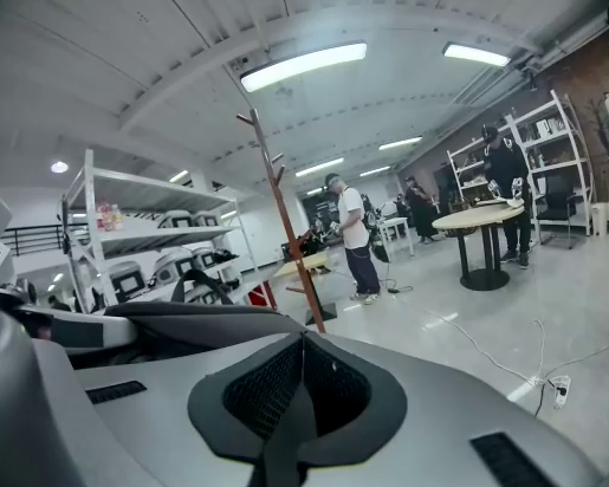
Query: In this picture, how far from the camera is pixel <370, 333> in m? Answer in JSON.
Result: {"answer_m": 1.45}
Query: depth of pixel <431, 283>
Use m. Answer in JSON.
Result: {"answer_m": 1.88}
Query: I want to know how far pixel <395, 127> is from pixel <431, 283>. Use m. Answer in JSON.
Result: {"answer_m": 3.56}
